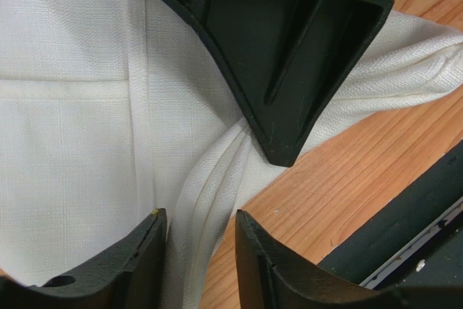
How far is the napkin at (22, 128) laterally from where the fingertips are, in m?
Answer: 0.089m left
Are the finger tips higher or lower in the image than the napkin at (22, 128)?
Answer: lower
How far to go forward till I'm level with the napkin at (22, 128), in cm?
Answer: 4.3cm
